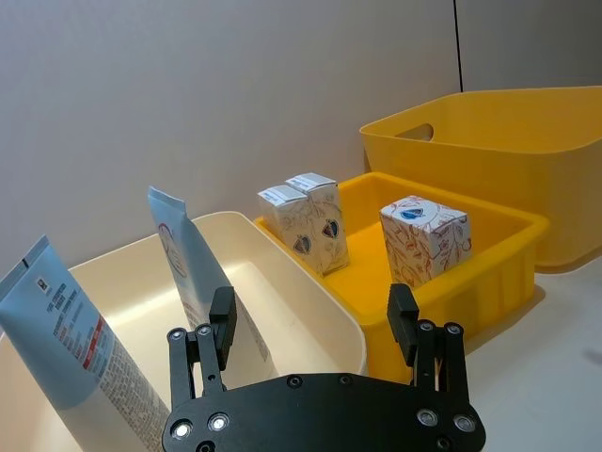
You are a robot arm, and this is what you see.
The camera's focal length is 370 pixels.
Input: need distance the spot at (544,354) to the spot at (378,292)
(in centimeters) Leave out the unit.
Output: 14.4
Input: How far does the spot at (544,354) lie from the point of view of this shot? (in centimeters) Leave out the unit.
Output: 26.1
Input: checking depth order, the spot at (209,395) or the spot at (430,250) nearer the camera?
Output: spot at (209,395)
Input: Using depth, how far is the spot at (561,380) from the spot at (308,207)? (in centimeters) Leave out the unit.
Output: 24.3
